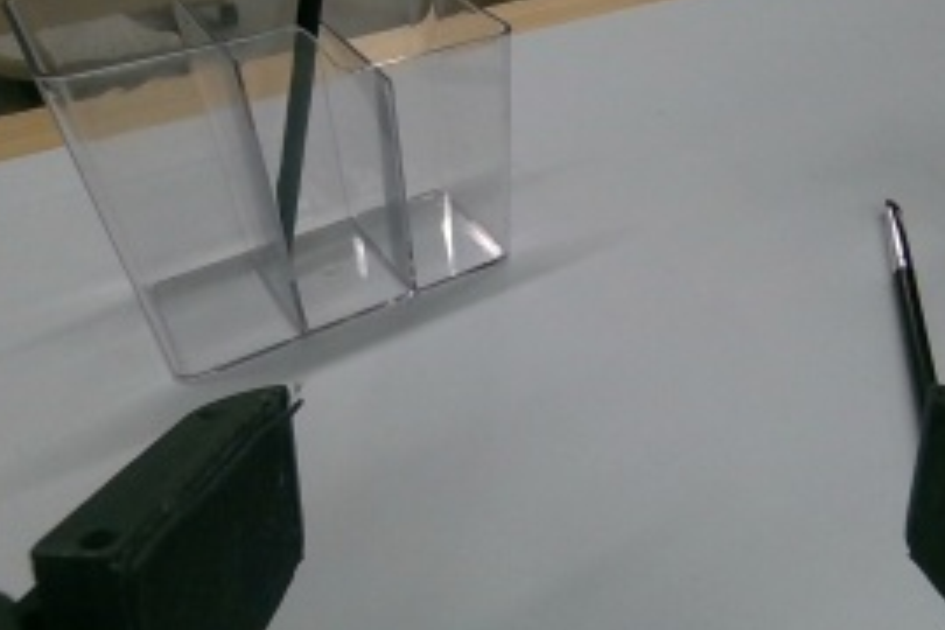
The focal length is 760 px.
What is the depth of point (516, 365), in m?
0.251
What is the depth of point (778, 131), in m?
0.366
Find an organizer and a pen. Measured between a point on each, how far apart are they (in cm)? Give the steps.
Organizer: pixel (292, 155), depth ≈ 21.3 cm
Pen: pixel (904, 267), depth ≈ 28.2 cm
Difference in the image plane ≈ 20.8 cm
Depth difference = 28.2 - 21.3 = 6.9 cm
Straight-line distance = √(difference in the image plane² + depth difference²) = √(20.8² + 6.9²) = 21.9 cm
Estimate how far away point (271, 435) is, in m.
0.089
